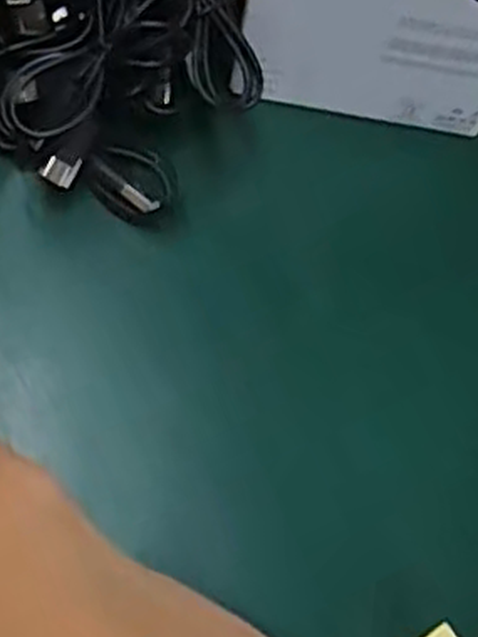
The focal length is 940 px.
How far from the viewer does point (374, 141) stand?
1.183 feet

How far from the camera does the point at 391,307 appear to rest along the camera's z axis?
1.145 ft

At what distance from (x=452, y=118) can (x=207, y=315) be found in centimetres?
12.0

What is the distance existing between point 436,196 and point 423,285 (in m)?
0.04

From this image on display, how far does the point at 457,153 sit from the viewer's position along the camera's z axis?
0.36 metres

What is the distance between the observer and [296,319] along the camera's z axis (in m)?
0.34

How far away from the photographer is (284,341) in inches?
13.48

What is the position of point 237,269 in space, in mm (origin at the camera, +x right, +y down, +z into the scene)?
(-1, -18, 344)

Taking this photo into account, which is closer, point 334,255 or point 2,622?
point 2,622

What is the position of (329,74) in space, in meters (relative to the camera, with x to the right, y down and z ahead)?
(0.033, -0.090, 0.347)

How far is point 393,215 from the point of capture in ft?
1.17

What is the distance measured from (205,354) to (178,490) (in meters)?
0.05

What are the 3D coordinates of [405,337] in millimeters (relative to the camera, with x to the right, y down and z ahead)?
(60, 7, 347)

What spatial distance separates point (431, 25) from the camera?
1.028 ft

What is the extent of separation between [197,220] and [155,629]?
14.8 centimetres

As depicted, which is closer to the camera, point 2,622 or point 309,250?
point 2,622

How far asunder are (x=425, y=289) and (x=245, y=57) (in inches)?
4.24

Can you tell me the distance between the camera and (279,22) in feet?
1.06

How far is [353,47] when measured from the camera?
0.33m

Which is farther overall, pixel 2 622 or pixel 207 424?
pixel 207 424

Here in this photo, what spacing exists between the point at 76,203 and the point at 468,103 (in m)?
0.15
